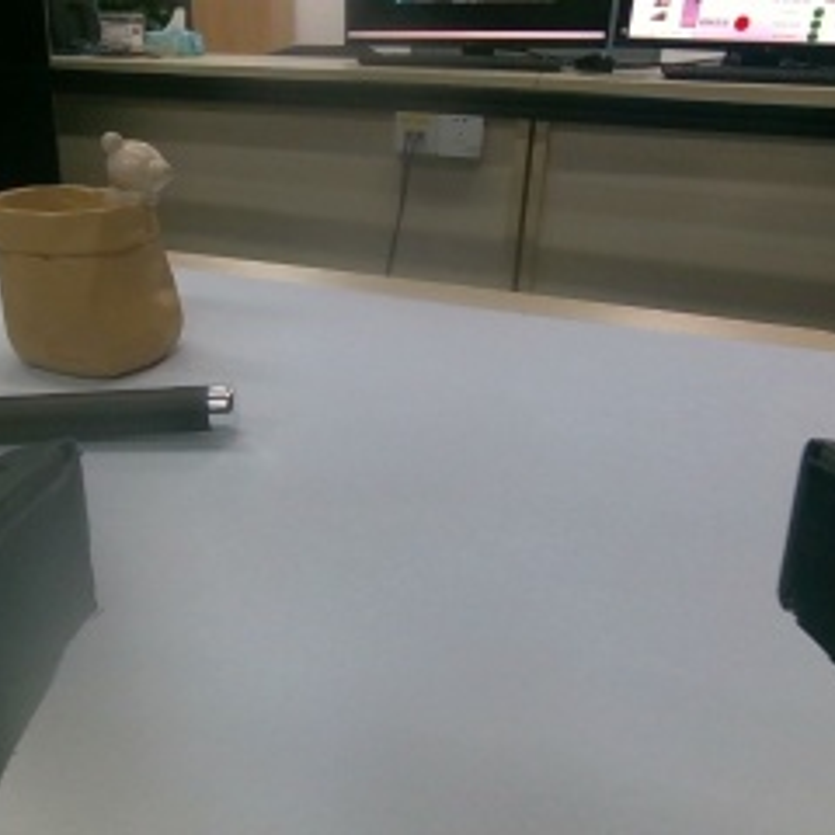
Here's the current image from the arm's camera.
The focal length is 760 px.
[request] Were the photo reflected across its horizontal midline, where would the cup at (88, 297) end up, right or left?
a: left
b: right
[reply] a
[request] If the goal is to get the cup at (88, 297) farther from the photo's vertical midline, should I tap its left or right side?
a: left
b: right
[reply] b
